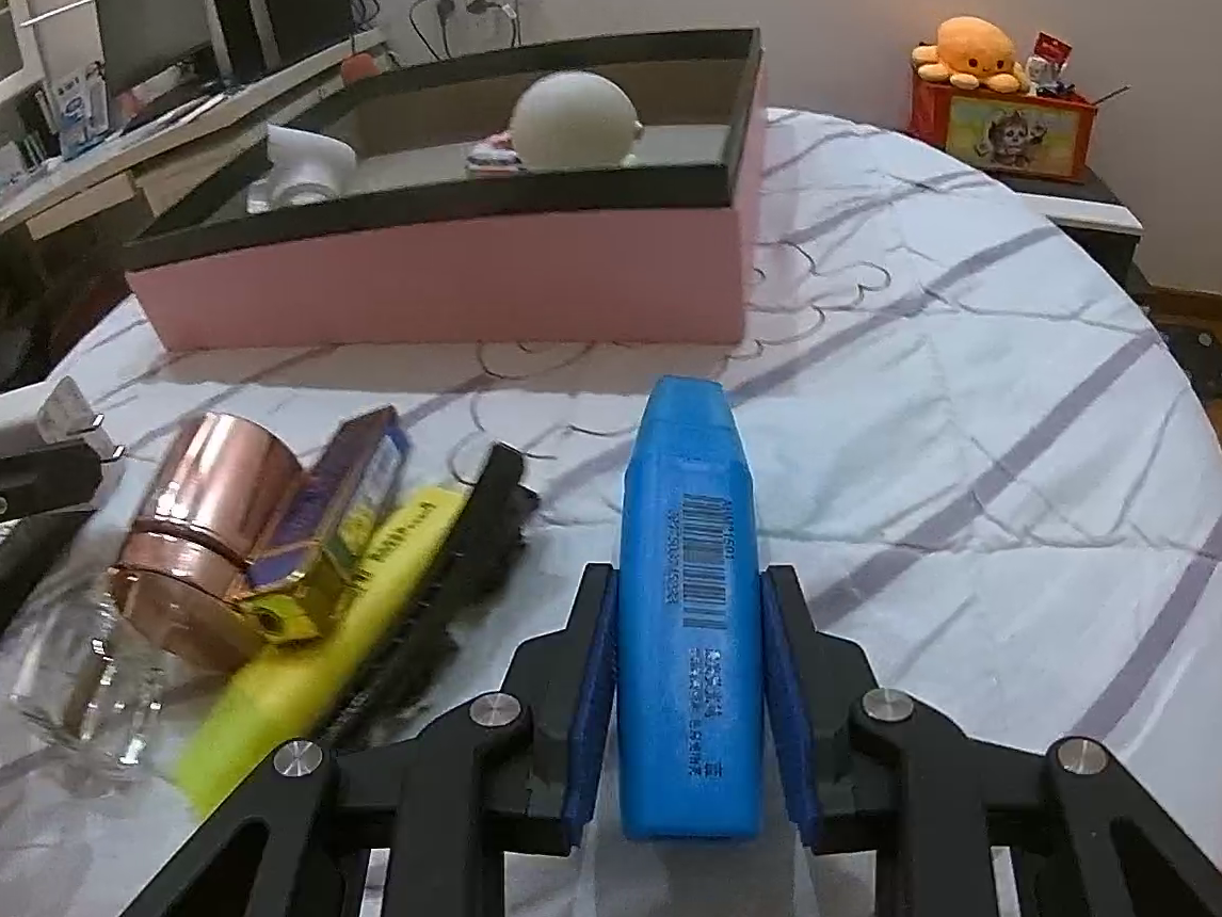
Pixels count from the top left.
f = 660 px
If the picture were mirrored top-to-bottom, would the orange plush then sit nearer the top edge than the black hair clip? no
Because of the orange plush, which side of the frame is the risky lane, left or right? right
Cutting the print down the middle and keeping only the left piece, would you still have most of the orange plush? no
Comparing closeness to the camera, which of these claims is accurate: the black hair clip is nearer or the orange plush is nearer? the black hair clip is nearer
